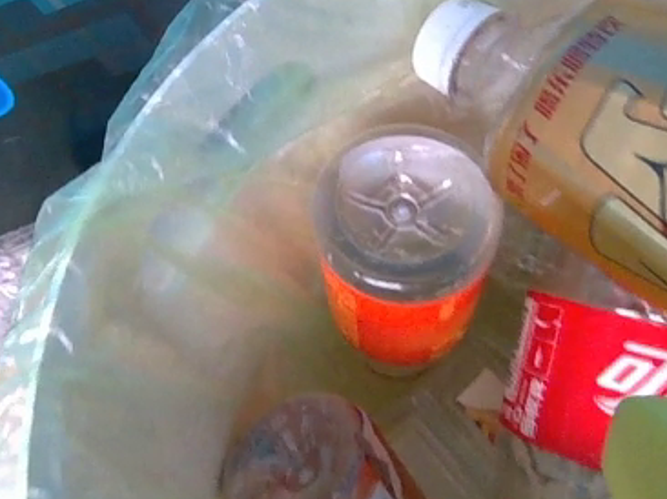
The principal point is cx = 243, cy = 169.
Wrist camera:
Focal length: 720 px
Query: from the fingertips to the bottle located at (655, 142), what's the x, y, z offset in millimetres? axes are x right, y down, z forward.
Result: (90, -40, 63)
